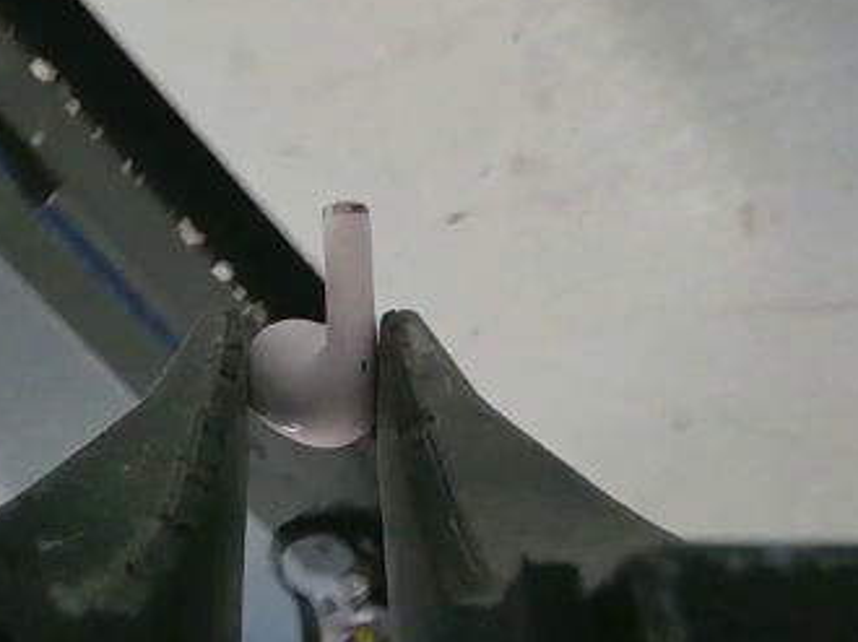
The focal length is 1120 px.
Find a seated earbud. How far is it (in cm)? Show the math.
Location: (308, 357)
Edge pixels: (269, 326), (375, 326)
Apparent size = 375 - 269 = 106 px
Real size ≈ 1.4 cm
Depth = focal length × real size / apparent size = 1120 × 1.4 / 106 = 14.8 cm
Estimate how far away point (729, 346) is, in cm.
19.1
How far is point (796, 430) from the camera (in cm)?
19.6
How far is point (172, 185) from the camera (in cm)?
27.8
